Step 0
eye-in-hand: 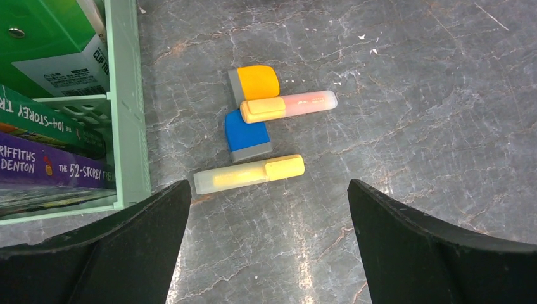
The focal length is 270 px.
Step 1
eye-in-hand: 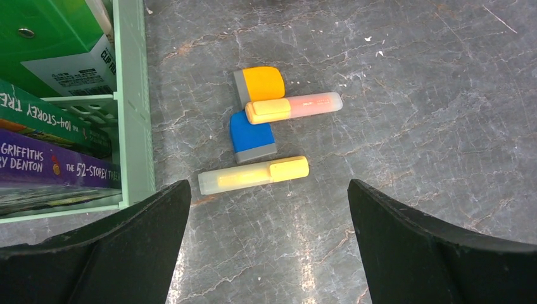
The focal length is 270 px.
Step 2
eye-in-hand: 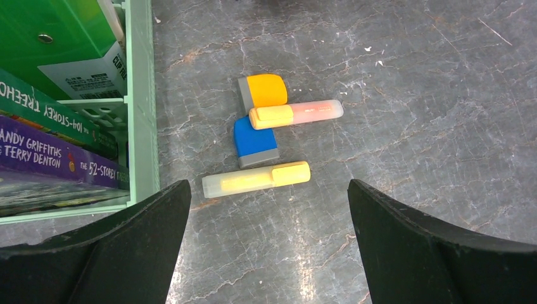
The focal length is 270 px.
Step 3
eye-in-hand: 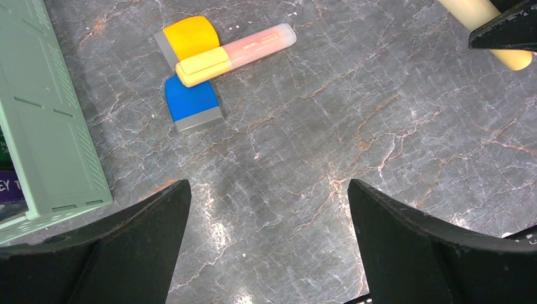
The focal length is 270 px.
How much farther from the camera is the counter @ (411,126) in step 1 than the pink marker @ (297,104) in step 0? 5.4 centimeters
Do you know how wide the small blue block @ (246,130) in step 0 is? 4.4 centimeters
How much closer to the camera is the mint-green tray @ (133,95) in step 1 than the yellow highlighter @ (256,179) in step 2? 6.4 centimeters
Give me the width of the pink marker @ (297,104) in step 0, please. 2.2 centimeters
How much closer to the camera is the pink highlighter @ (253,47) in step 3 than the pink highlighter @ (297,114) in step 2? 4.9 centimeters
